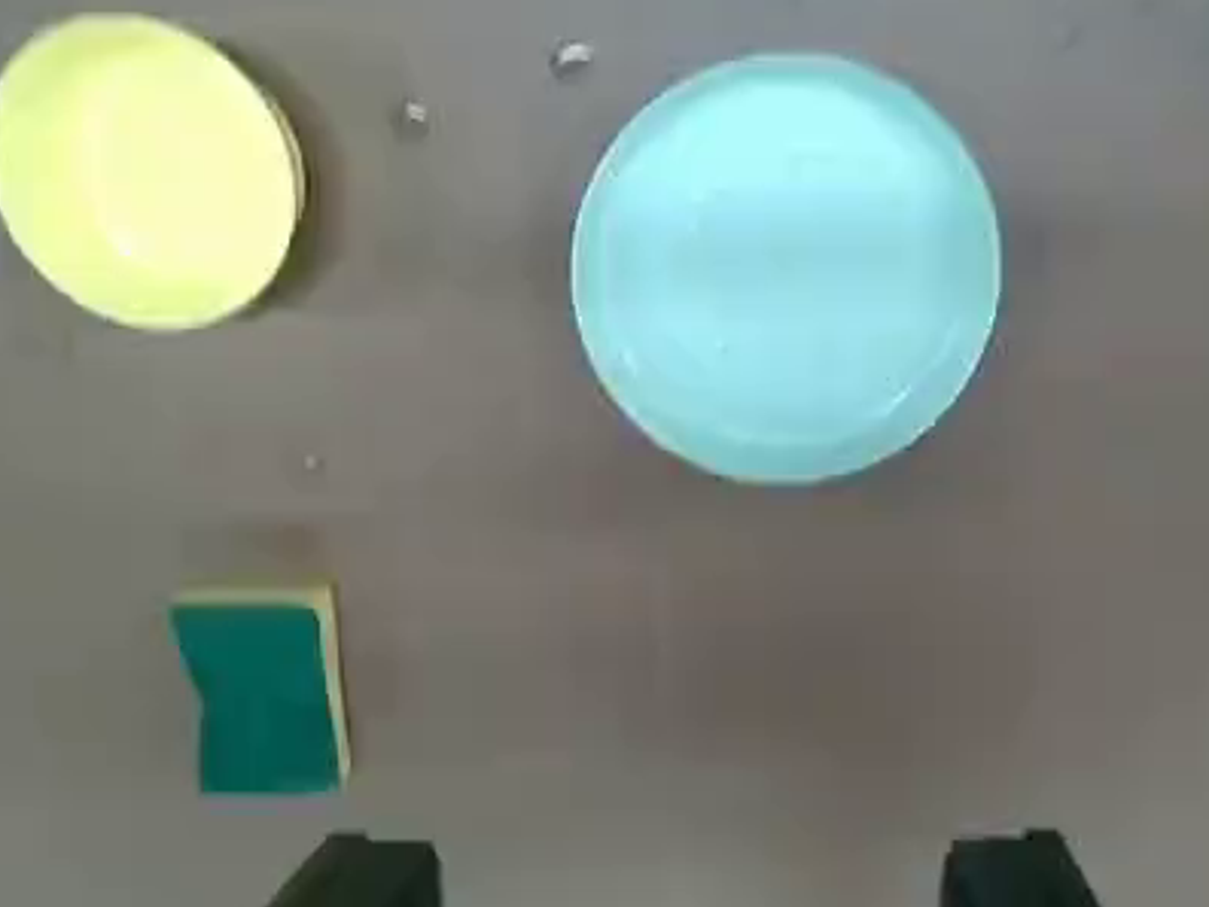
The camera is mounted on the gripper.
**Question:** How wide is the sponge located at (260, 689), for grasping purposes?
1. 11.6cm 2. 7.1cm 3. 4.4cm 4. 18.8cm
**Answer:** 2

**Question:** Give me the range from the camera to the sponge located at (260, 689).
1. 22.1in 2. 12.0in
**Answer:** 1

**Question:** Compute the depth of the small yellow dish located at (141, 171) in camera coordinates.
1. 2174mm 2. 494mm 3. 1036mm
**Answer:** 2

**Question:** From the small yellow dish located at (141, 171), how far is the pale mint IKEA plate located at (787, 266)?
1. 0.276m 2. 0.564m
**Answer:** 1

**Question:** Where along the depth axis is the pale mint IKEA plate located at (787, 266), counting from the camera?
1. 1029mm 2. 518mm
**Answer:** 2

